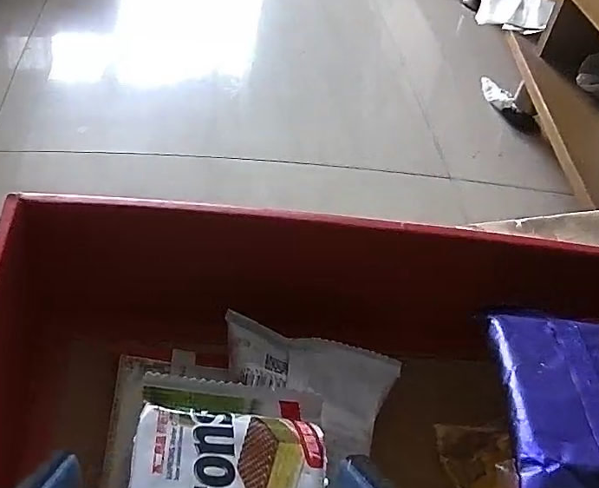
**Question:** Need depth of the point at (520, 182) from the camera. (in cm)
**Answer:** Approx. 86.0 centimeters.

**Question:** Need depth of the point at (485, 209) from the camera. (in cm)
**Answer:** Approx. 80.4 centimeters.

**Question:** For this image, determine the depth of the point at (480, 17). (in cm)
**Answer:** Approx. 95.8 centimeters.

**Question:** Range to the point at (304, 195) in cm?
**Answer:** Approx. 76.3 centimeters.

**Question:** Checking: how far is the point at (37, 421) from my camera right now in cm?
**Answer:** Approx. 22.0 centimeters.

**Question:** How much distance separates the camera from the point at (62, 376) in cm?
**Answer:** Approx. 23.6 centimeters.

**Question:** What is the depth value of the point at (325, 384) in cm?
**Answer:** Approx. 22.7 centimeters.

